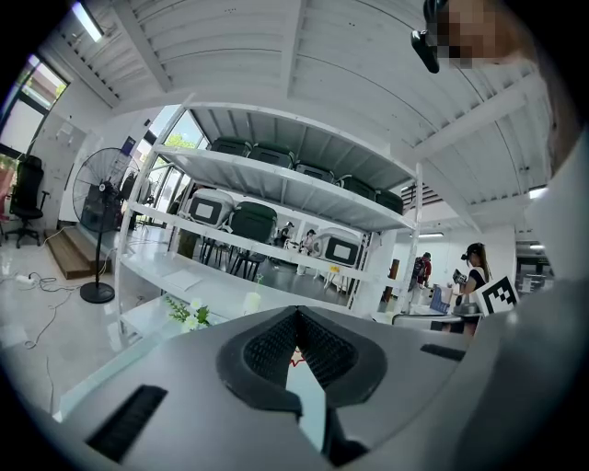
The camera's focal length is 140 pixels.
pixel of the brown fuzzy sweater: brown fuzzy sweater not found
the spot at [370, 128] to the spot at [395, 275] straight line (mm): 3900
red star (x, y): [297, 360]
